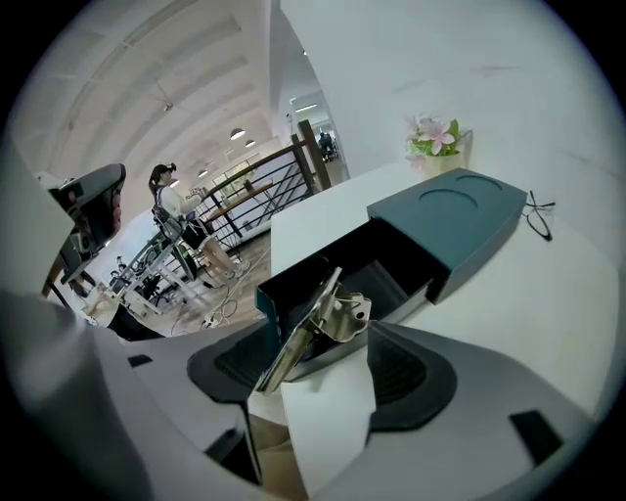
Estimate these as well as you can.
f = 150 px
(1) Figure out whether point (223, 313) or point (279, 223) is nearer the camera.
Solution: point (279, 223)
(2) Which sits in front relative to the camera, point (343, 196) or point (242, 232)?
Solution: point (343, 196)
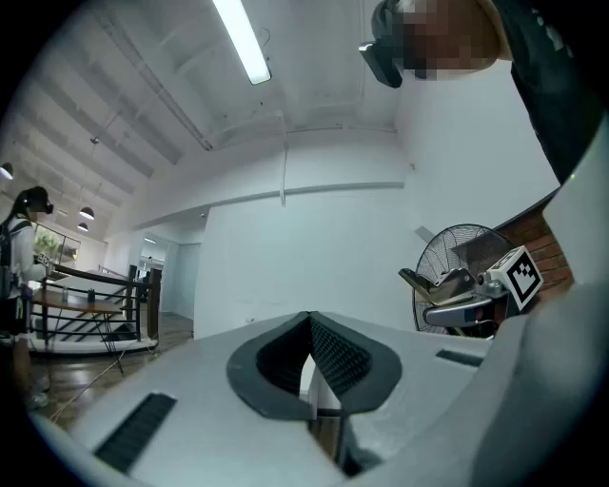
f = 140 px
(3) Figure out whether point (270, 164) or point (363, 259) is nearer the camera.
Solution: point (363, 259)
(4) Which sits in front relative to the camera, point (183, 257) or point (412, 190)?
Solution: point (412, 190)
